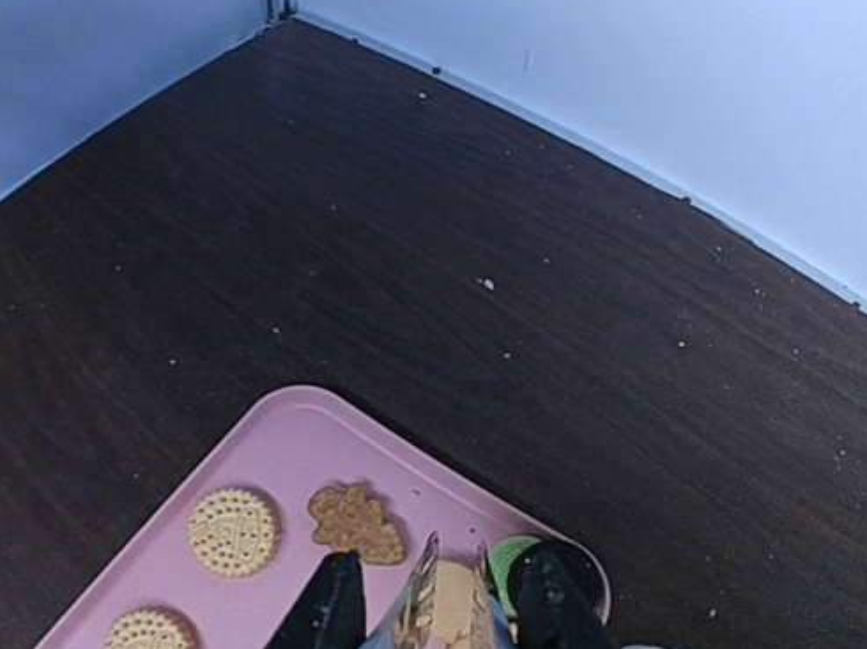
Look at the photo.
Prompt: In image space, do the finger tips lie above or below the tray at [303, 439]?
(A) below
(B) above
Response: A

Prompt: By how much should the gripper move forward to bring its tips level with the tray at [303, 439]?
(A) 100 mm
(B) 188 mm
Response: B

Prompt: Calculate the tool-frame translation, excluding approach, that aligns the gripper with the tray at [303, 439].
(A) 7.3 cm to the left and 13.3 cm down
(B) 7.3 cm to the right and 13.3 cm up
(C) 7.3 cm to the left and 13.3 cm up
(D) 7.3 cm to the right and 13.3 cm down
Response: A

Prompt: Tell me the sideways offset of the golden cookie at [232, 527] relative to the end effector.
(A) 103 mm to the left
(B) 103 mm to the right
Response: A

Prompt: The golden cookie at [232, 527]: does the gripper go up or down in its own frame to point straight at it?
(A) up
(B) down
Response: B

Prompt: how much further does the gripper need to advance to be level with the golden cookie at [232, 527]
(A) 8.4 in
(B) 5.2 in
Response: B

